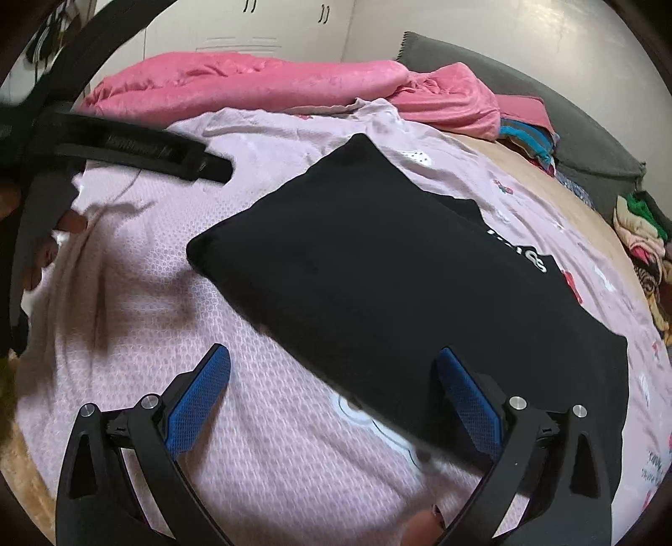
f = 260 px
Seen from the camera, point column 348, row 234 lies at a depth of 17.3 cm.
The range from the camera to point column 240, row 426 is 9.5 cm.
From where the picture was taken, point column 128, row 337 is about 10.6 cm away.
From where the picture was taken, point column 476, row 392 is about 7.4 cm away.
Point column 237, row 273 lies at roughly 14.3 cm from the camera.
